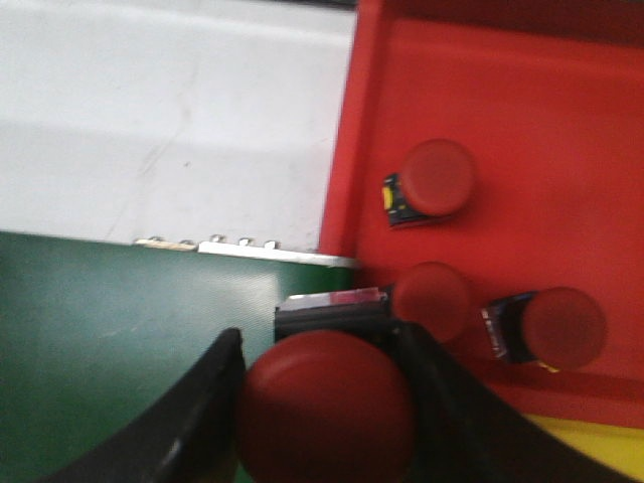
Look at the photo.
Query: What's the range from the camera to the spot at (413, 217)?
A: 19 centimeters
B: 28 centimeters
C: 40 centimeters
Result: B
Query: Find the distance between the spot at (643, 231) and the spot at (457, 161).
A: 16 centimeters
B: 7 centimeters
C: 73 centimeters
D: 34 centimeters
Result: A
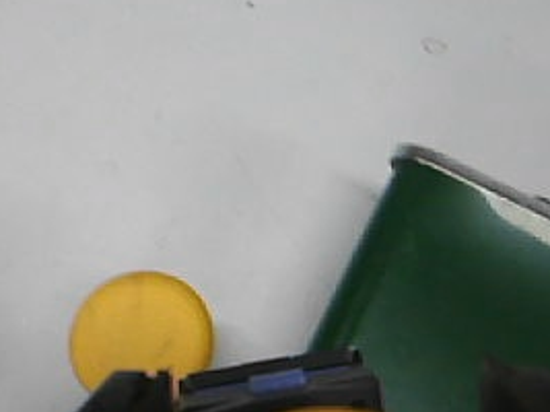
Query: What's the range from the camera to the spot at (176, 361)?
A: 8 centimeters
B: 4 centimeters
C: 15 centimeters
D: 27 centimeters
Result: D
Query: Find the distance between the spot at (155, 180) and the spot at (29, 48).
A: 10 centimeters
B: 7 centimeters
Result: B
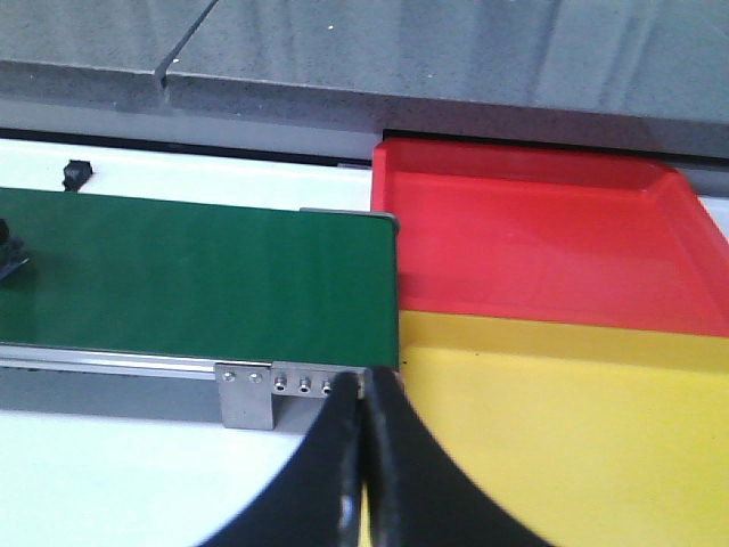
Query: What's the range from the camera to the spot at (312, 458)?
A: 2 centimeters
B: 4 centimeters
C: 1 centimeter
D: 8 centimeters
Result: D
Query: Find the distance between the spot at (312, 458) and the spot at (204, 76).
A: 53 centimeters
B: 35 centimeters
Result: A
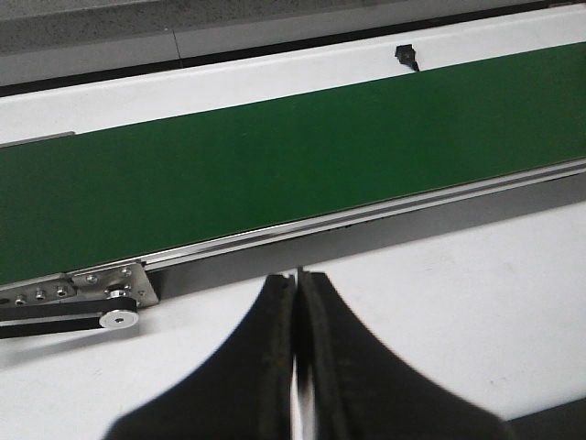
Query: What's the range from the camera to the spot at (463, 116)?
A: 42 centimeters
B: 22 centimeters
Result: A
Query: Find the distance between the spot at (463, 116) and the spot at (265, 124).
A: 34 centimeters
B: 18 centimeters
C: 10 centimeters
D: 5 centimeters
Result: B
